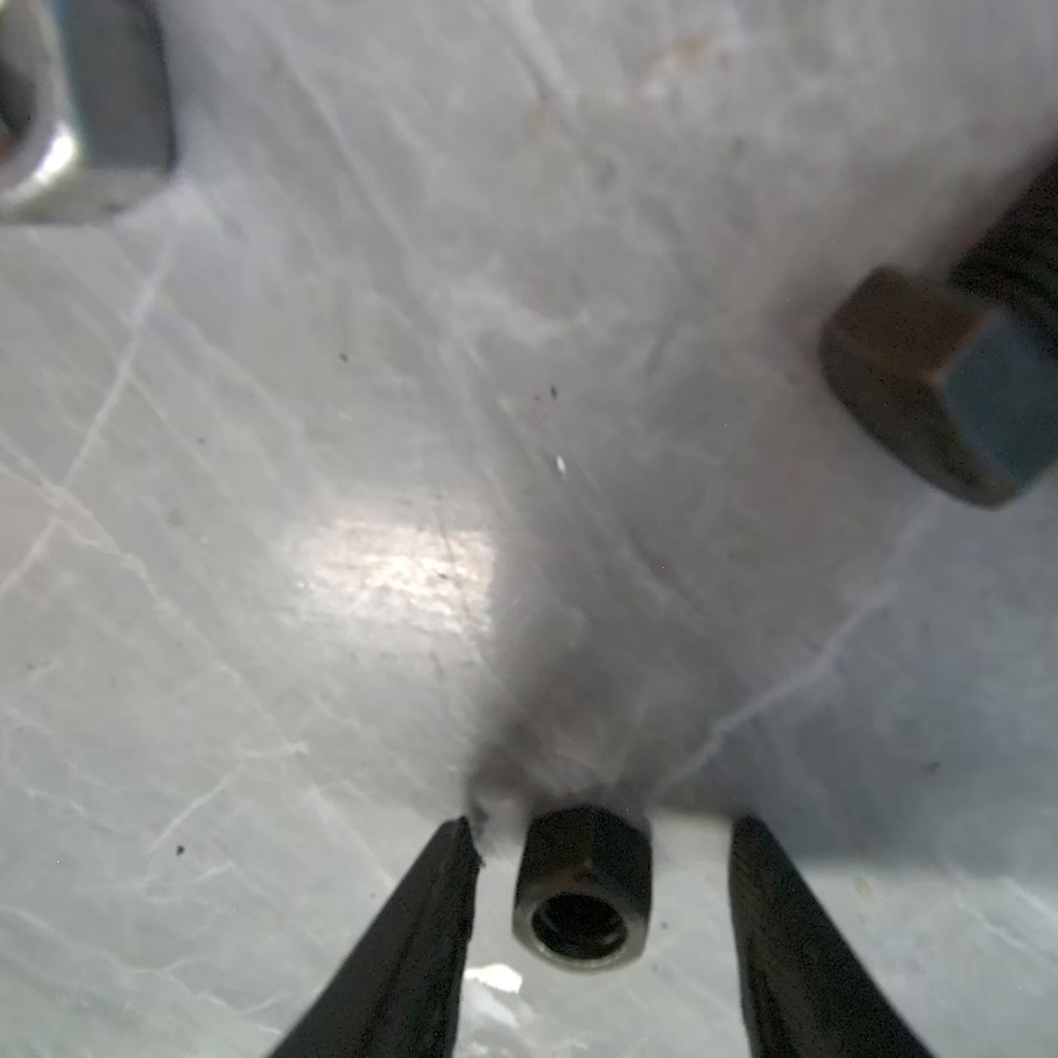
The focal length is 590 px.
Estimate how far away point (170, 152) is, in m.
0.065
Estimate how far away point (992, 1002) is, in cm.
10.4
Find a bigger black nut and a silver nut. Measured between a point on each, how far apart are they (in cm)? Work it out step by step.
Bigger black nut: pixel (581, 894), depth ≈ 9.3 cm
Silver nut: pixel (11, 97), depth ≈ 5.6 cm
Difference in the image plane ≈ 10.7 cm
Depth difference = 9.3 − 5.6 = 3.7 cm
Distance = √(difference in the image plane² + depth difference²) = √(10.7² + 3.7²) = 11.3 cm
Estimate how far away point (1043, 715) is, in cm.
8.1
